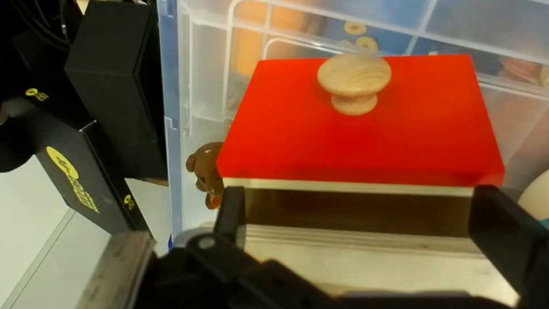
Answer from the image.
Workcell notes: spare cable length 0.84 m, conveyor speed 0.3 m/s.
[request] Give the depth of the red drawer at pixel 362,138 relative to the camera.
[reply] 16.8 centimeters
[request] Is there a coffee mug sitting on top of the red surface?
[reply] No, no mug there.
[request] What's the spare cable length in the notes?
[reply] The notes list the spare cable as 0.84 m long.
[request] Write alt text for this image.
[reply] A gripper's dark fingers reach toward a red-fronted box with a round wooden knob, beside a clear plastic organizer and black boxes.
[request] Between the point at 512,189 and the point at 42,260, what's closest to the camera?
[reply] the point at 512,189
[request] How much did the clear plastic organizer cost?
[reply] Can't tell from the photo.
